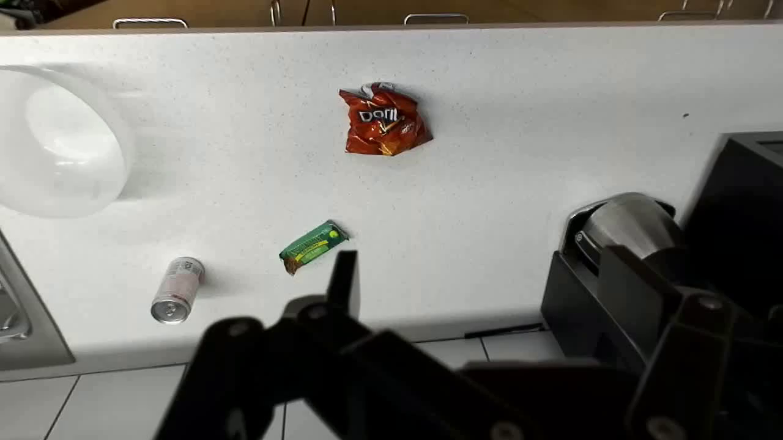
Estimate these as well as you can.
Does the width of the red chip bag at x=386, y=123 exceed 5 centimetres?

Yep.

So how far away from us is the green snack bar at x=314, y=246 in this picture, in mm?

756 millimetres.

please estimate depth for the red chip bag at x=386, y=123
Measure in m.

0.618 metres.

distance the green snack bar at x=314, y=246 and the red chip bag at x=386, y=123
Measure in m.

0.259 metres.

